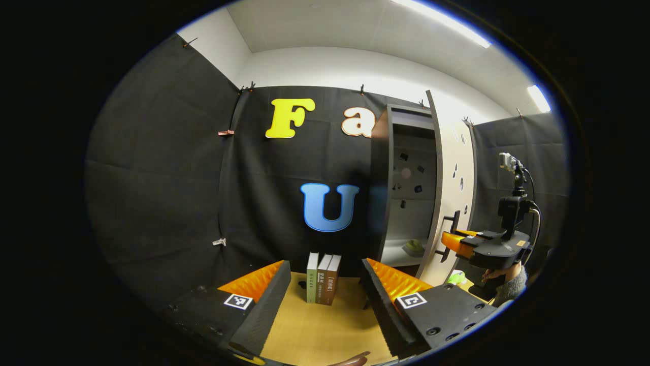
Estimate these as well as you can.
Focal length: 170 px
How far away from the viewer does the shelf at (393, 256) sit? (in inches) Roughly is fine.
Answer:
That's 21 inches.
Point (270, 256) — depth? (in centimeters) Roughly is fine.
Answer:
The camera is 84 centimeters from point (270, 256).
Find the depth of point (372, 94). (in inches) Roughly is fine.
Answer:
Close to 35 inches.
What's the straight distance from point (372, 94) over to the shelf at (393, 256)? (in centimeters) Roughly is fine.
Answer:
That's roughly 106 centimeters.
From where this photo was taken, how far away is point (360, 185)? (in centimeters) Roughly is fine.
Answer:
It's roughly 89 centimeters from the lens.
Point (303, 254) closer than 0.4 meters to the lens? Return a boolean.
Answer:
False
